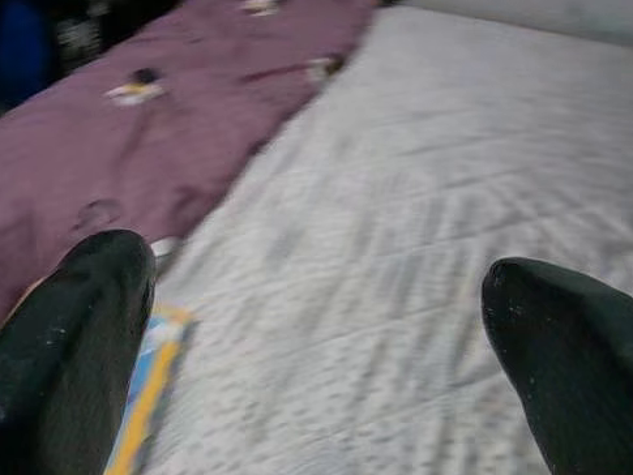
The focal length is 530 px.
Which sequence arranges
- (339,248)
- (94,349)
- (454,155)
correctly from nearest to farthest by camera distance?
(94,349), (339,248), (454,155)

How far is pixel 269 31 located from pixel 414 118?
368 millimetres

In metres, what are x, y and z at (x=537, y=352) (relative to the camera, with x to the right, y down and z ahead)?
(0.035, 0.018, 0.086)

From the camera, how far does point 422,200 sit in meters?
0.731

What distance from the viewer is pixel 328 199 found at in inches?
28.13

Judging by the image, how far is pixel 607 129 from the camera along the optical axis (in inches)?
36.67

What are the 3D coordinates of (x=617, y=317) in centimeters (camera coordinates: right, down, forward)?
(3.9, 1.1, 7.2)

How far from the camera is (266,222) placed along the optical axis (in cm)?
67.0

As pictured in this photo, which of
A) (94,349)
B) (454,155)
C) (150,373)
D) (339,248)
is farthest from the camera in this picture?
(454,155)

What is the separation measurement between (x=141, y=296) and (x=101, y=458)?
0.028 m

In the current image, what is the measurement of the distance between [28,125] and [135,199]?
27.9cm

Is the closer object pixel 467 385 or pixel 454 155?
pixel 467 385

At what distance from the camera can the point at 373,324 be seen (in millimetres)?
560

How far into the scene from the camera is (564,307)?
0.257 ft

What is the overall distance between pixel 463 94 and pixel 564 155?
0.723 feet

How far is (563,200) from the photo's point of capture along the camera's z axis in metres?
0.763

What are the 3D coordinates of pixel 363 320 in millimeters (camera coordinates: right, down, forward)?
(48, 87, 562)

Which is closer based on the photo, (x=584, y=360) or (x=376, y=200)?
(x=584, y=360)

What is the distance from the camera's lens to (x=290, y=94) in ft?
2.938

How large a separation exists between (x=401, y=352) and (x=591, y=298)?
1.553 ft

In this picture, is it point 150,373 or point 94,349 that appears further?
point 150,373

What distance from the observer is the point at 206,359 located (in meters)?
0.511
